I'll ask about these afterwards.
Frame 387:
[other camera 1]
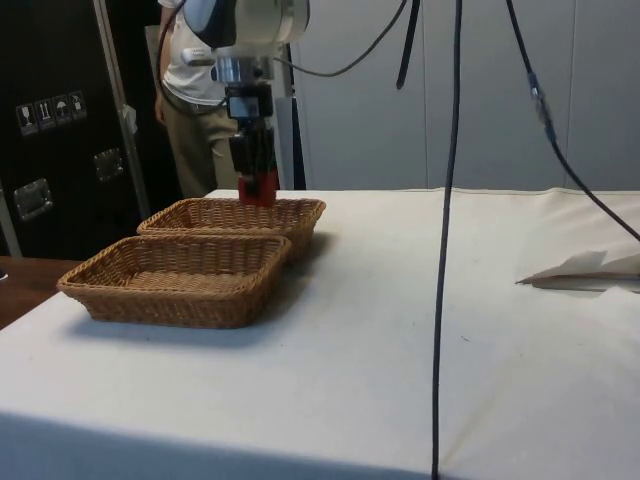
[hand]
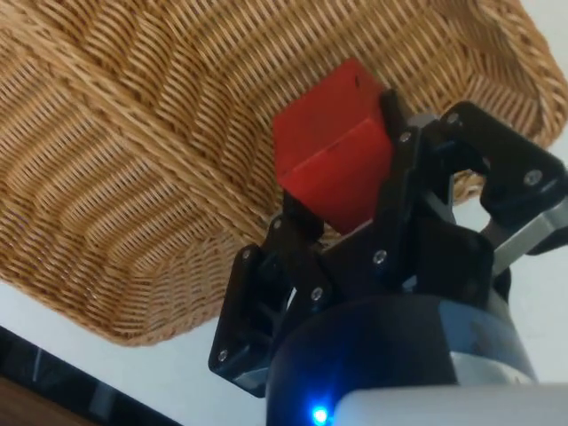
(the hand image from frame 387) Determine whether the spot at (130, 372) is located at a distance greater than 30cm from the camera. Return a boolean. True
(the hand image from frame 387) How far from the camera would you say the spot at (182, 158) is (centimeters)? 31.4
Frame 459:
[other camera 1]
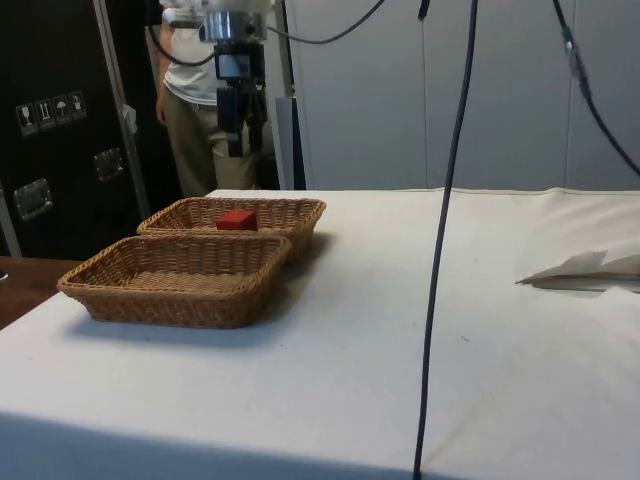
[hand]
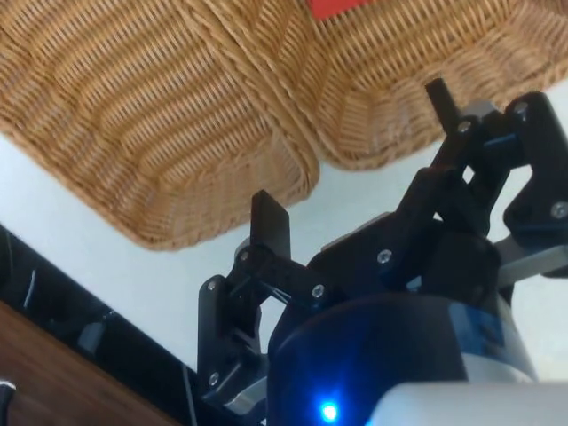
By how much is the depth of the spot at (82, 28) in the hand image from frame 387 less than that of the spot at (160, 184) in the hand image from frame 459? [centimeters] 21.9
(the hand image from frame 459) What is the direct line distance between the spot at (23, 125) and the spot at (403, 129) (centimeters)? 28.5
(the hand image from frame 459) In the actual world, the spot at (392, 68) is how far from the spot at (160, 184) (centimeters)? 23.3
